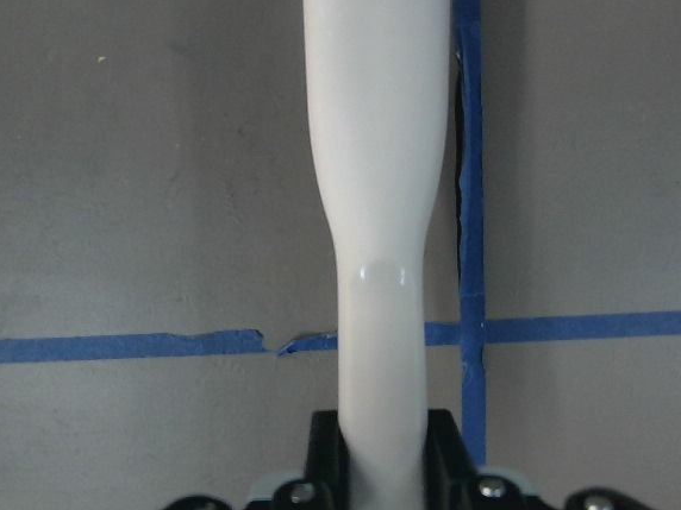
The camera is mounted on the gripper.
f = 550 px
Where along the depth axis is the spot at (x=126, y=62), counting from the camera? Reply in plain English.
Answer: The depth of the spot at (x=126, y=62) is 20.4 cm.
Depth of the spot at (x=574, y=270) from the viewer? Reply in plain English.
Answer: The spot at (x=574, y=270) sits 21.6 cm from the camera.
At what distance from the camera does the spot at (x=182, y=271) appear? Reply in plain English.
Answer: The z-distance from the camera to the spot at (x=182, y=271) is 21.7 cm.
Checking: how far is the spot at (x=519, y=100) from my camera right now? Reply in plain English.
Answer: The z-distance from the camera to the spot at (x=519, y=100) is 20.4 cm.
